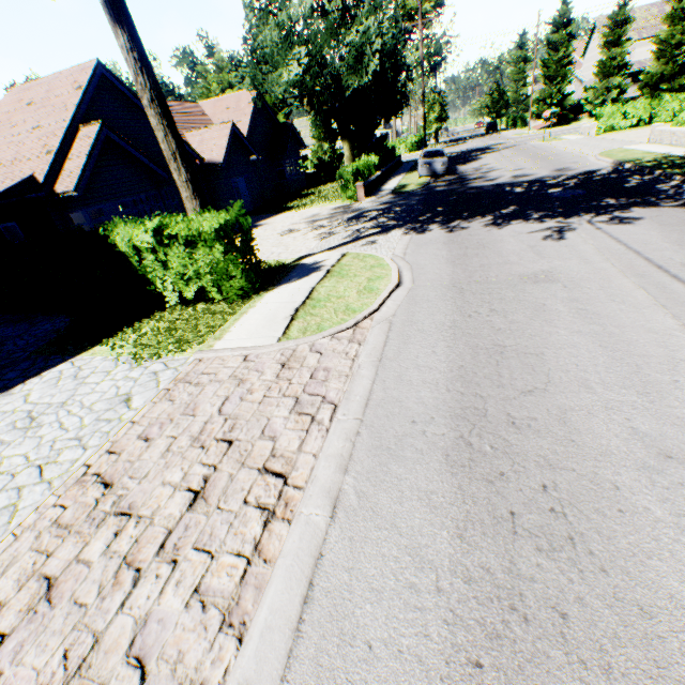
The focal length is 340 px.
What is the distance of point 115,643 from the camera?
267 centimetres

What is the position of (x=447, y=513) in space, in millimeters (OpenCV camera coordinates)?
(976, 1580, 3170)

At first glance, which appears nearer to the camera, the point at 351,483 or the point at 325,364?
the point at 351,483

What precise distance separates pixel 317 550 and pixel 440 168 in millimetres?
24050

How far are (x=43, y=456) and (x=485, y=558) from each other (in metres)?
5.84

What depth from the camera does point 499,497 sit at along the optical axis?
3.22 meters

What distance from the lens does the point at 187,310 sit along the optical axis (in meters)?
8.80

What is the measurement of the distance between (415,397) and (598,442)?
1996 mm

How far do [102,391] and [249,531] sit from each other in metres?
4.58

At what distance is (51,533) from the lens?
12.2 ft

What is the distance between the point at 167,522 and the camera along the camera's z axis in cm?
353

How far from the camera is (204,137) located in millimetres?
21844

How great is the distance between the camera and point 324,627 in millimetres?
2578

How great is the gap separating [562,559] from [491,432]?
4.48 feet

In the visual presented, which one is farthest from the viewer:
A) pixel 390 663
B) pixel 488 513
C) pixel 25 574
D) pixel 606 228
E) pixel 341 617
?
pixel 606 228

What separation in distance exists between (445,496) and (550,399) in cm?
193

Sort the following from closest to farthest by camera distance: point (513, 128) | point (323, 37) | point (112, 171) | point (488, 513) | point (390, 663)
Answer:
1. point (390, 663)
2. point (488, 513)
3. point (112, 171)
4. point (323, 37)
5. point (513, 128)

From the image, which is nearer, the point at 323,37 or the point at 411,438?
the point at 411,438

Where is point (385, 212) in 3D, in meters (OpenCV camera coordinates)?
(1.95, -5.84, 15.38)

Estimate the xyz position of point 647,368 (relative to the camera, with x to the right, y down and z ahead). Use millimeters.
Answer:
(3872, 333, 4355)

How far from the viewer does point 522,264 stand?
25.9 feet

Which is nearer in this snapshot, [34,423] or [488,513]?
[488,513]

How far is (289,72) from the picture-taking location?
2019cm
